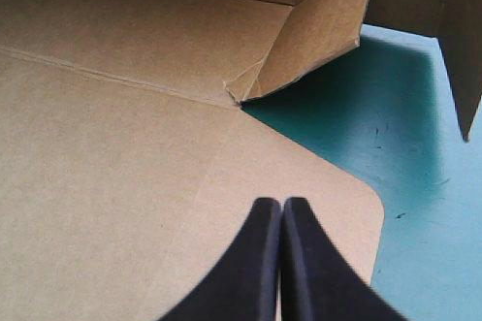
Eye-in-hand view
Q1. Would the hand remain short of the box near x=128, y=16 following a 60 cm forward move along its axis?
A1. No.

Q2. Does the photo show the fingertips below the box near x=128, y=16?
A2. Yes.

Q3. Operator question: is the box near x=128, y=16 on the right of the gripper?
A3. No.

